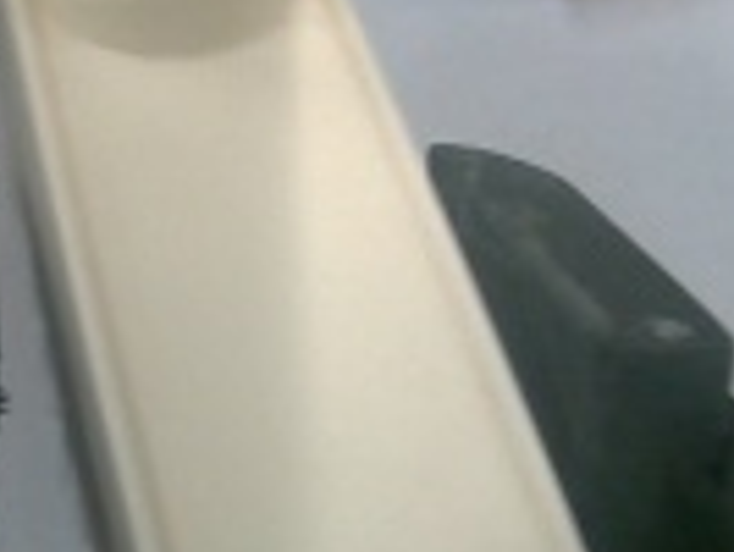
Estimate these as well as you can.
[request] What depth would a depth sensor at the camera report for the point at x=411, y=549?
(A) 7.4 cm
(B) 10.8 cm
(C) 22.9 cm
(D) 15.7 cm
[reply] A
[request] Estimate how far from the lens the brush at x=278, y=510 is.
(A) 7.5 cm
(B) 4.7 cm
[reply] A
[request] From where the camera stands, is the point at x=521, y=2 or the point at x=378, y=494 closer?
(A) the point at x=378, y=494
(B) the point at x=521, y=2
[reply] A
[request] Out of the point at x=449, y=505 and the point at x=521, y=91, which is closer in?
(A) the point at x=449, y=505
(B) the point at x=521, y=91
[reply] A
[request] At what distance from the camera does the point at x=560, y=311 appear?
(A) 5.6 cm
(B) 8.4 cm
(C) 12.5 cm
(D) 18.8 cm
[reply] B
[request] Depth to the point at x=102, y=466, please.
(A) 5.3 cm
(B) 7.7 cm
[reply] B
